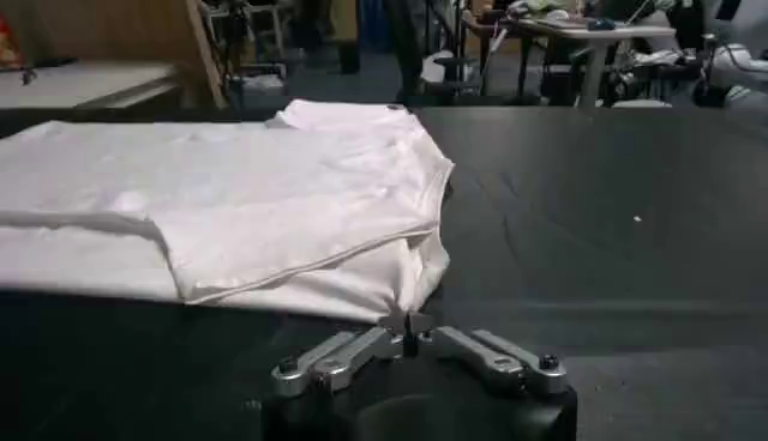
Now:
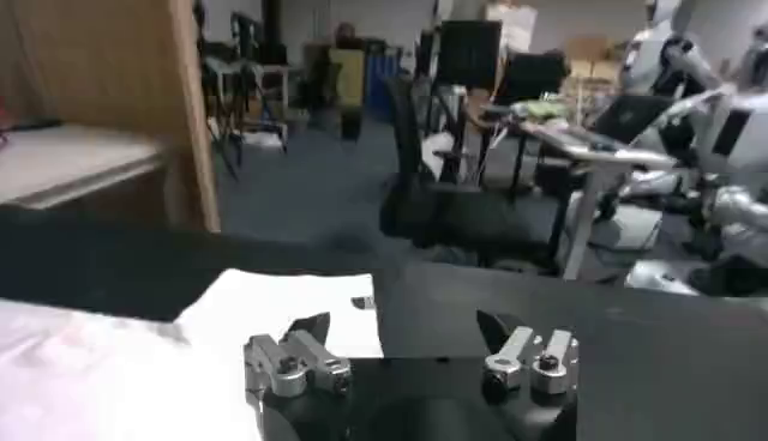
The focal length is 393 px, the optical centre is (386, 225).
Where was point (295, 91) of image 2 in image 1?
[288, 32]
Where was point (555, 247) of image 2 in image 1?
hidden
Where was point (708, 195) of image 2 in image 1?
[707, 57]
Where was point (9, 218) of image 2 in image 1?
[67, 115]
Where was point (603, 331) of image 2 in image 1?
[580, 129]
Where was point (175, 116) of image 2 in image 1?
[179, 45]
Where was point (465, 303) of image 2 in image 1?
[462, 124]
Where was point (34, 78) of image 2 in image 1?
[39, 20]
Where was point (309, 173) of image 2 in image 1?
hidden
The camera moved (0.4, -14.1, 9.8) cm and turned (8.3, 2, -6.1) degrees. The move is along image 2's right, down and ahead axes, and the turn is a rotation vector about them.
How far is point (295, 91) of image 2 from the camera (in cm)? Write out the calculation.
Same point in image 1: (288, 32)
Lens distortion: small
With the camera's turn undone = (288, 32) rotated by (-8.3, -2, 6.1) degrees = (297, 88)
Parallax in y = 88 - 91 = -3 px, too small to triangulate
Estimated depth ≈ 678.2 cm
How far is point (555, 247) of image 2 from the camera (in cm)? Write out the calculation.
Same point in image 1: hidden, so can't triangulate
Estimated depth ≈ 241.5 cm
